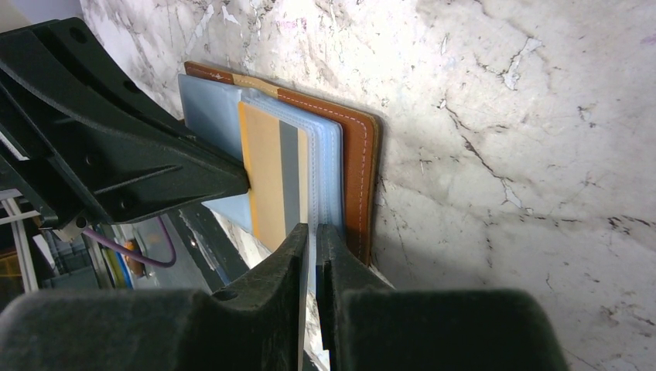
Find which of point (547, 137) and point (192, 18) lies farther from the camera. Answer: Point (192, 18)
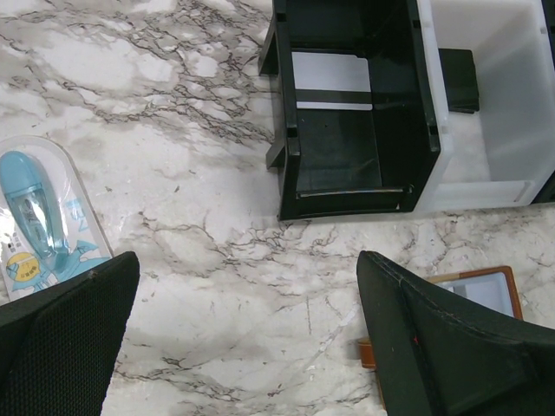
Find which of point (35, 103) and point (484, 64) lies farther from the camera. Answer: Point (484, 64)
